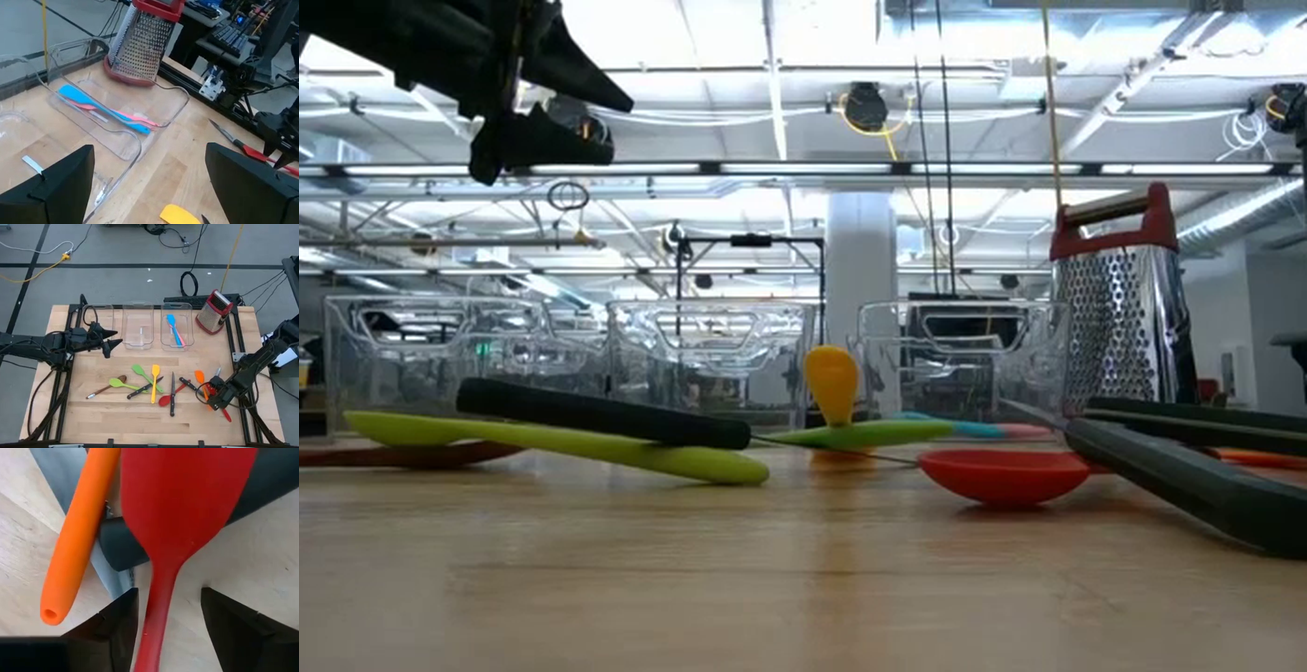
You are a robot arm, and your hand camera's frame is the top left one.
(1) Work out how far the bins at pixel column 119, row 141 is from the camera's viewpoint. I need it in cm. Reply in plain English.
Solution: The bins at pixel column 119, row 141 is at a depth of 43.0 cm.
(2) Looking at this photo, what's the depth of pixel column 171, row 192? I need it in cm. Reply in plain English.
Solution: Pixel column 171, row 192 is at a depth of 39.0 cm.
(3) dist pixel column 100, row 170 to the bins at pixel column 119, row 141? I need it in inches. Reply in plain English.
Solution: The real-world distance between pixel column 100, row 170 and the bins at pixel column 119, row 141 is approximately 3.1 in.
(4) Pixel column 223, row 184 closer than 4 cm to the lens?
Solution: Nope
